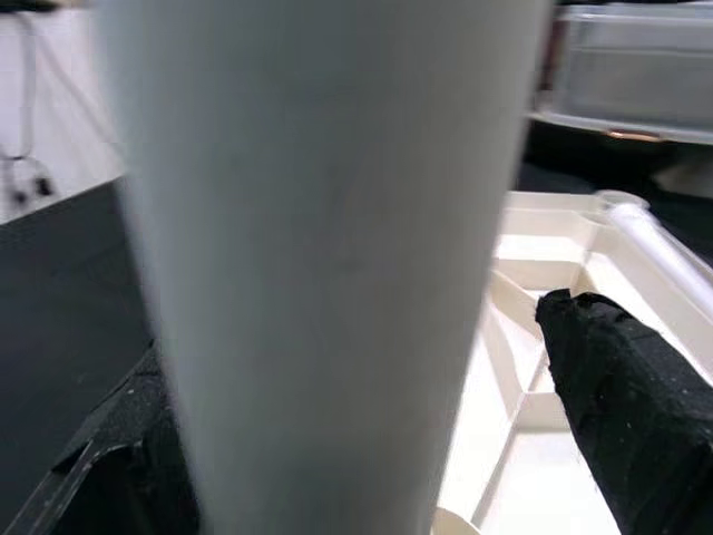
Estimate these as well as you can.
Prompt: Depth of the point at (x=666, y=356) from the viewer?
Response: about 7.3 cm

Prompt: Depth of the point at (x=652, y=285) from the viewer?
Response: about 35.1 cm

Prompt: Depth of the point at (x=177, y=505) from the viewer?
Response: about 6.6 cm

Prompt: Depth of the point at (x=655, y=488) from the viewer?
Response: about 6.3 cm

